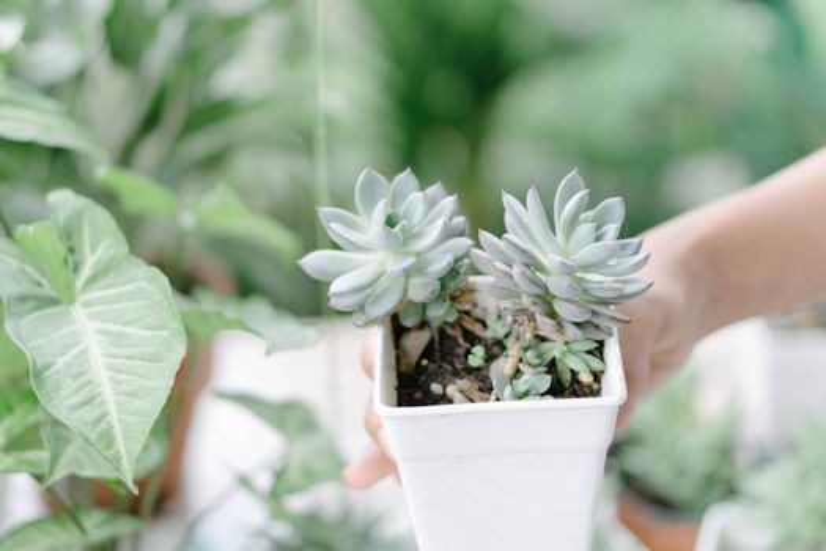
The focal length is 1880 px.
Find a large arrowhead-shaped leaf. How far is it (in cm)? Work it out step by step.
Position in the image: (299, 444)
Edges: (244, 394), (323, 480)
Apparent size = √((323 − 244)² + (480 − 394)²) = 117 px
Actual size ≈ 5.7 cm
Depth = focal length × actual size ÷ apparent size = 1880 × 5.7 ÷ 117 = 91.6 cm
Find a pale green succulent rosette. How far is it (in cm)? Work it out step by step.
Position in the image: (564, 263)
Edges: (480, 233), (644, 292)
Apparent size = √((644 − 480)² + (292 − 233)²) = 174 px
Actual size ≈ 6.1 cm
Depth = focal length × actual size ÷ apparent size = 1880 × 6.1 ÷ 174 = 65.9 cm
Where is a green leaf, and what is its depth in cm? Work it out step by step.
Position in the image: (247, 320)
Edges: (183, 306), (318, 336)
Apparent size = √((318 − 183)² + (336 − 306)²) = 138 px
Actual size ≈ 6.4 cm
Depth = focal length × actual size ÷ apparent size = 1880 × 6.4 ÷ 138 = 87.2 cm
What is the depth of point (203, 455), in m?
1.298
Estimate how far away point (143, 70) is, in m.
1.107
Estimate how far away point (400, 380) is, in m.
0.719
